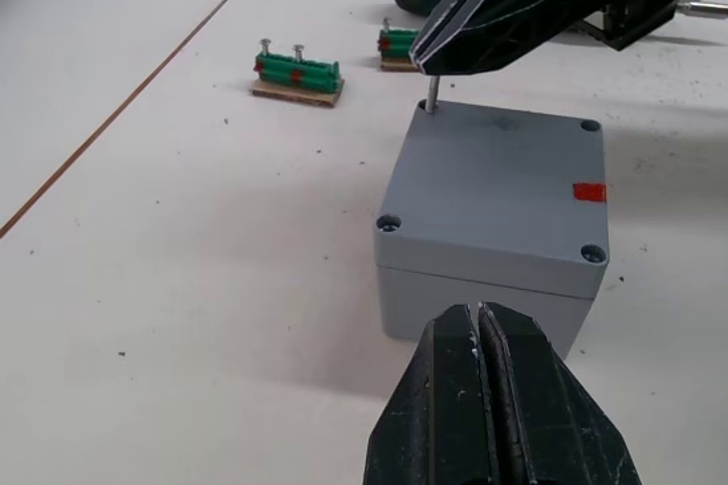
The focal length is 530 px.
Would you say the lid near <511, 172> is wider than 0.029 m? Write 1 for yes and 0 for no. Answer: 1
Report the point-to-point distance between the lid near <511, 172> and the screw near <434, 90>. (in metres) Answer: 0.042 m
